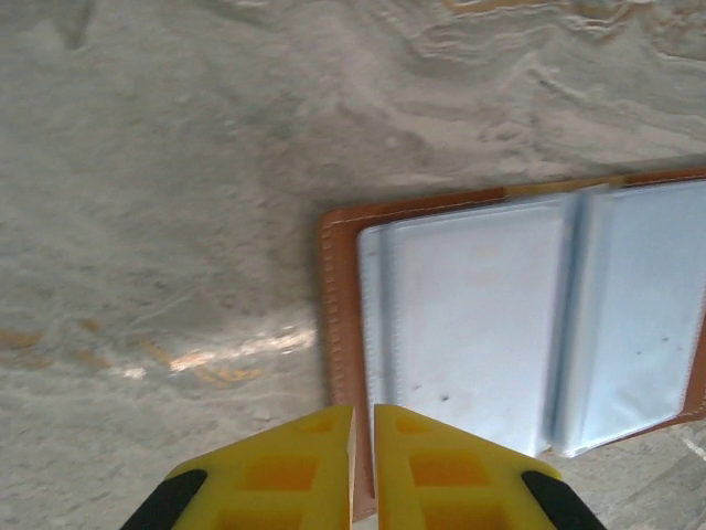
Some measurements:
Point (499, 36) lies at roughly 4 inches from the camera.
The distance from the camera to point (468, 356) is 5 inches.
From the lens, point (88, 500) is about 5 inches away.
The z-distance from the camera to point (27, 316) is 4 inches.
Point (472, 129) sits 5 inches from the camera.
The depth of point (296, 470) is 3 inches.
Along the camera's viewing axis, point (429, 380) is 5 inches out.
